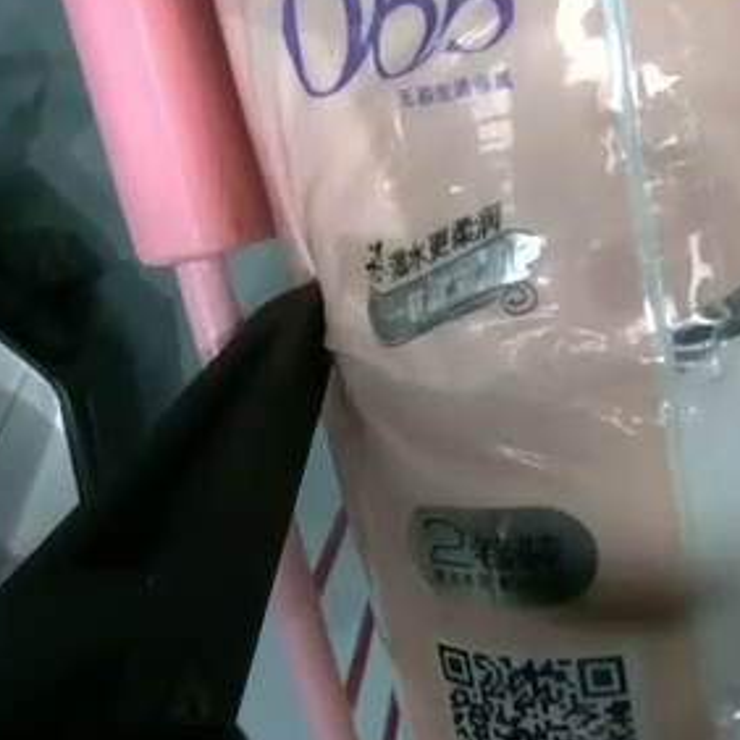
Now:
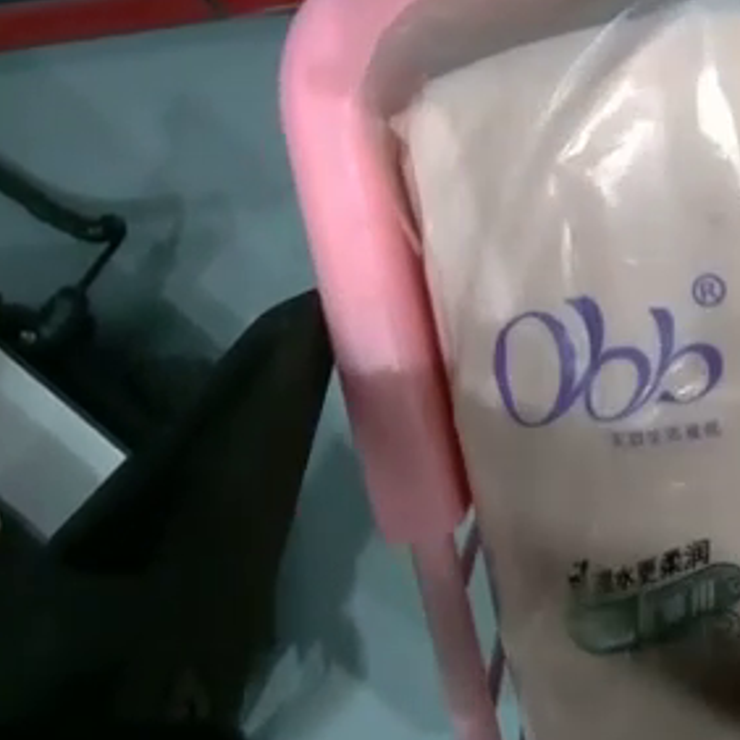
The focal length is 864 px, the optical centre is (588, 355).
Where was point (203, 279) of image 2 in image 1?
[72, 147]
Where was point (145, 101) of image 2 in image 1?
out of view
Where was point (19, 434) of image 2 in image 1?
out of view
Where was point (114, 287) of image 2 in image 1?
out of view
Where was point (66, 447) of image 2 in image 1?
out of view
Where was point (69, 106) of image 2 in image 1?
out of view
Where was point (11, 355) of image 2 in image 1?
out of view
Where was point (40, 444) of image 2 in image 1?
out of view
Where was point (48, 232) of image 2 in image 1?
out of view
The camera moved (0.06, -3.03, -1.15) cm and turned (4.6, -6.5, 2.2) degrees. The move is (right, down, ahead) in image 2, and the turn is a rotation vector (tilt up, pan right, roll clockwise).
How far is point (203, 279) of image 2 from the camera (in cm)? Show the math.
Same point in image 1: (72, 147)
Lens distortion: small
With the camera's turn undone = (72, 147) rotated by (-4.6, 6.5, -2.2) degrees = (198, 246)
Parallax in y = 246 − 279 = -33 px
Pixels from centre = 246 − 355 = -109 px
Depth = (focal length × move down − pixels from centre × move ahead) ÷ parallax = (864 × (-3.03) − (-109) × (-1.15)) ÷ (-33) = (-2617.92 − 125.35) ÷ (-33) = -2743.27 ÷ (-33) = 83.1 cm
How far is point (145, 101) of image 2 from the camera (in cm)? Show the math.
Same point in image 1: out of view, so can't triangulate
Estimated depth ≈ 80.3 cm
